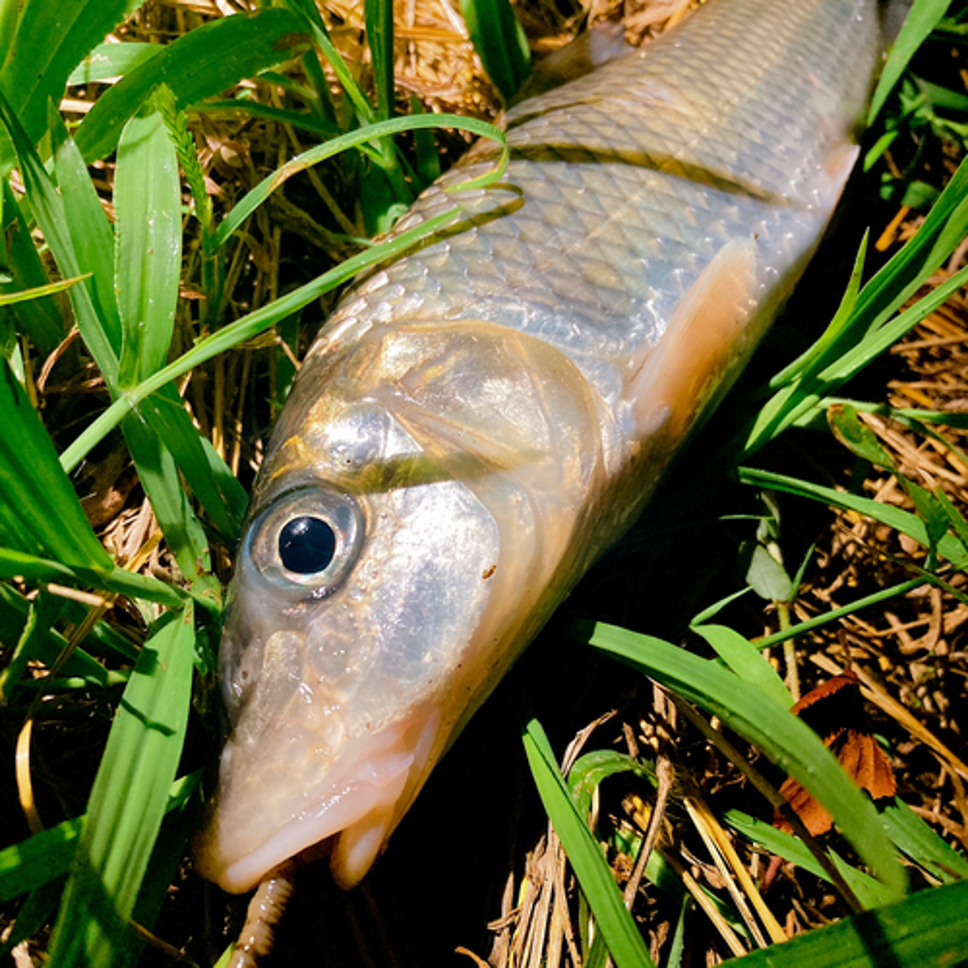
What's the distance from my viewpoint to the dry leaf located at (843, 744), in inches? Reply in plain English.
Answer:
I'd estimate 5.3 inches.
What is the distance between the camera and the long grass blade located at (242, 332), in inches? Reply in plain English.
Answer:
Depth: 4.5 inches.
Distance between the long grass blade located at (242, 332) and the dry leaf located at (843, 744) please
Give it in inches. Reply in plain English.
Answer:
approx 3.6 inches
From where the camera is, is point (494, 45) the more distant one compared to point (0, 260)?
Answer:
Yes.
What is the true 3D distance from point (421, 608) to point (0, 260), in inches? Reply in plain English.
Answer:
Estimated: 2.8 inches.
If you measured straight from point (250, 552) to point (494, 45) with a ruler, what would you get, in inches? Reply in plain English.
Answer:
They're about 3.8 inches apart.
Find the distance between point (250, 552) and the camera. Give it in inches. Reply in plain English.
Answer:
Point (250, 552) sits about 4.5 inches away.
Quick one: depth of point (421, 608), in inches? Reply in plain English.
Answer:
Approximately 4.3 inches.
